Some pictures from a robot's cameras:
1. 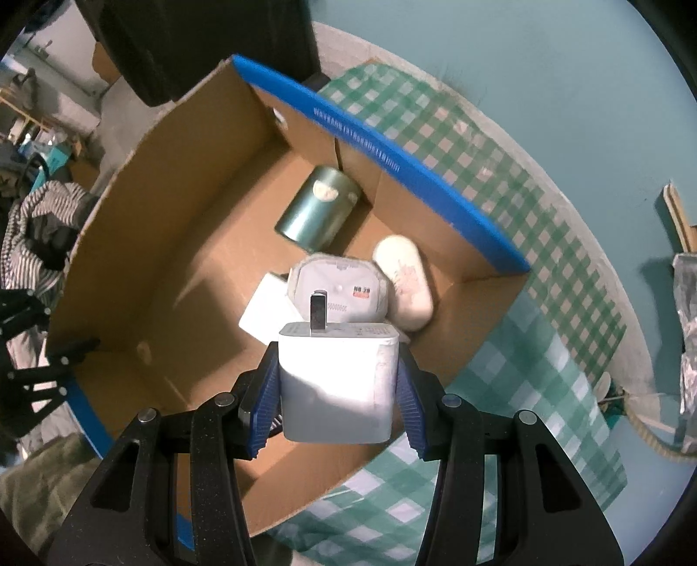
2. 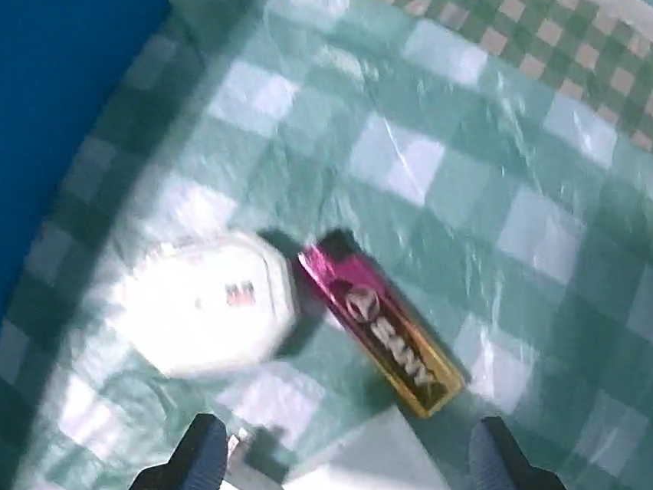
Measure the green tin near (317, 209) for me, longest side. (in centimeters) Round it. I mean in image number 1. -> about 6 cm
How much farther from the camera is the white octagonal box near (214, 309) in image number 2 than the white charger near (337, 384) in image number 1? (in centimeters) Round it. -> 7 cm
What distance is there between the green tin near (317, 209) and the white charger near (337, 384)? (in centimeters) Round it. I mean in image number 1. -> about 12 cm
